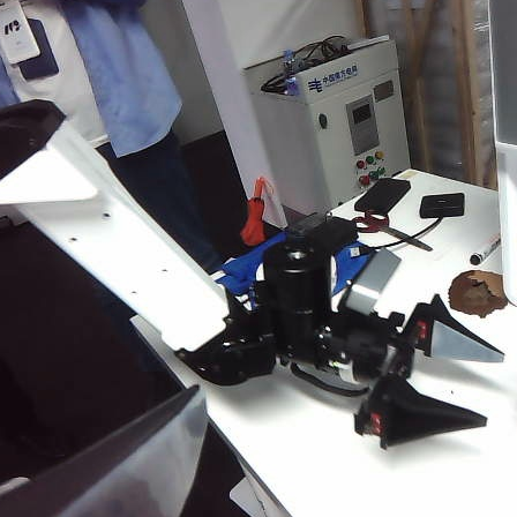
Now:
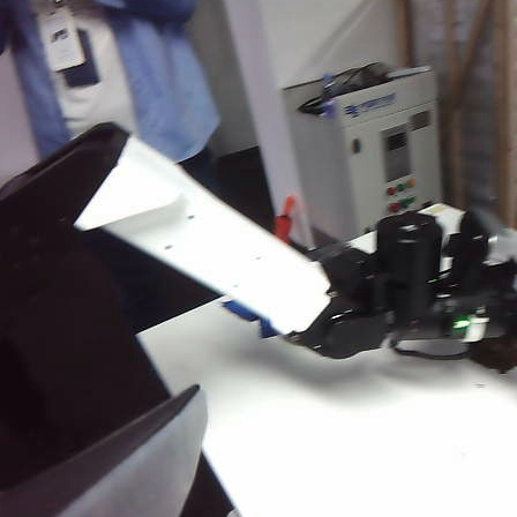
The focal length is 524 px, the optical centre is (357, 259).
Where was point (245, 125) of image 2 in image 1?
[206, 109]
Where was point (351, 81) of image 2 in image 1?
[312, 56]
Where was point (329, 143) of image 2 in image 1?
[295, 120]
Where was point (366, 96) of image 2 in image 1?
[328, 70]
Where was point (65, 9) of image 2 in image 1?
[15, 0]
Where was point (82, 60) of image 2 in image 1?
[38, 51]
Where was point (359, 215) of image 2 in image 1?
[331, 190]
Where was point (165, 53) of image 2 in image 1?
[122, 39]
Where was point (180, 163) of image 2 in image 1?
[148, 149]
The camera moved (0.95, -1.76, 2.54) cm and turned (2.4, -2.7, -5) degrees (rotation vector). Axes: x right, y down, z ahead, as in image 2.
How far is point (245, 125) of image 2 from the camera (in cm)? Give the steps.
Same point in image 1: (206, 109)
Lens distortion: small
Corrected for the turn = (206, 109) rotated by (-2.4, 2.7, 5) degrees = (246, 123)
Shift in y = 123 − 125 = -2 px, too small to triangulate
Estimated depth ≈ 389.4 cm
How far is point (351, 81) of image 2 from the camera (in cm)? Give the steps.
Same point in image 1: (312, 56)
Lens distortion: small
Corrected for the turn = (312, 56) rotated by (-2.4, 2.7, 5) degrees = (354, 79)
Shift in x = 354 − 351 = 3 px, too small to triangulate
Estimated depth ≈ 215.3 cm
